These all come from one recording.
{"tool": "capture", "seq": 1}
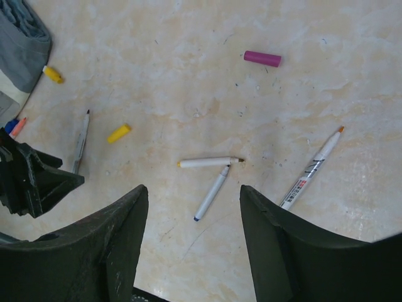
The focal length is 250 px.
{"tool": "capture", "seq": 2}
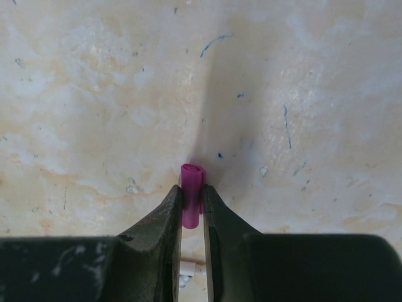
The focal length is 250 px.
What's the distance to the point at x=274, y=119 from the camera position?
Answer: 5.0 in or so.
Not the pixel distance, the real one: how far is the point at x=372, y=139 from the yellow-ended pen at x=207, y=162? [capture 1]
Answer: I'd say 7.1 in.
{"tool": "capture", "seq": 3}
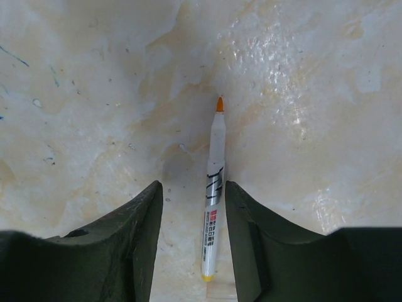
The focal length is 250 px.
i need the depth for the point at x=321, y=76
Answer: Close to 4.9 in.
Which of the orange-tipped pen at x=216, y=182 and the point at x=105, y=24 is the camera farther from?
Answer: My answer is the orange-tipped pen at x=216, y=182.
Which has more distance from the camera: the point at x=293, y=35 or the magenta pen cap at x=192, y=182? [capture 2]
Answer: The magenta pen cap at x=192, y=182 is the more distant one.
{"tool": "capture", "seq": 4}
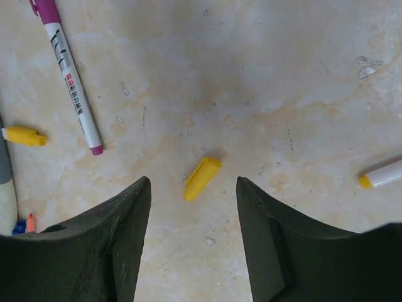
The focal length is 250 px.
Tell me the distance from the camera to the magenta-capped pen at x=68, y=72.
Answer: Maybe 7.1 in.
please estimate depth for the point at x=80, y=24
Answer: I'd estimate 6.8 in.
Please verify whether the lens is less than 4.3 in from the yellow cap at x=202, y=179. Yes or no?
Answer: No
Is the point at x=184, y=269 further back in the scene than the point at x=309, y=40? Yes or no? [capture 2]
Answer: Yes
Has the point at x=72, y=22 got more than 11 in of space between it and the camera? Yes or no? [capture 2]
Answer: No
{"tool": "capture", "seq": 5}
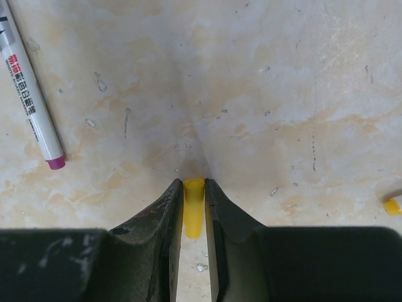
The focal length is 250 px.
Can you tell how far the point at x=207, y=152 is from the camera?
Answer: Approximately 5.6 in.
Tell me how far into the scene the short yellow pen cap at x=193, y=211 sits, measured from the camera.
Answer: I'd say 6.0 in.
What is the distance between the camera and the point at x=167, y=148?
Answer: 5.7 in, roughly.
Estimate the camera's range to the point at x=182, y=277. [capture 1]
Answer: About 13.4 in from the camera.
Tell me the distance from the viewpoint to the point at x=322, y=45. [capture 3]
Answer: 4.7 in from the camera.
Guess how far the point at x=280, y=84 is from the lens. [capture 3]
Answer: Looks like 5.0 in.
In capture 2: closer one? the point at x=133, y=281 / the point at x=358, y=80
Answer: Closer: the point at x=133, y=281
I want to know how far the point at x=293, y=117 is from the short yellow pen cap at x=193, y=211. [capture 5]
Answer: Looks like 3.1 in.
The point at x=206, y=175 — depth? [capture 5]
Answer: I'd say 5.8 in.
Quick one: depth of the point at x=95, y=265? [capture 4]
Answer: Estimated at 2.6 in.
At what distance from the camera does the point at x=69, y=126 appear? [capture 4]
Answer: Approximately 8.3 in.
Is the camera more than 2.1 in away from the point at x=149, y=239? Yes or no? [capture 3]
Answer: Yes
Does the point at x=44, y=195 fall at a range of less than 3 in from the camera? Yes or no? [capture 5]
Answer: No
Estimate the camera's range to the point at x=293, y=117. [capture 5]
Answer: Roughly 5.0 in.
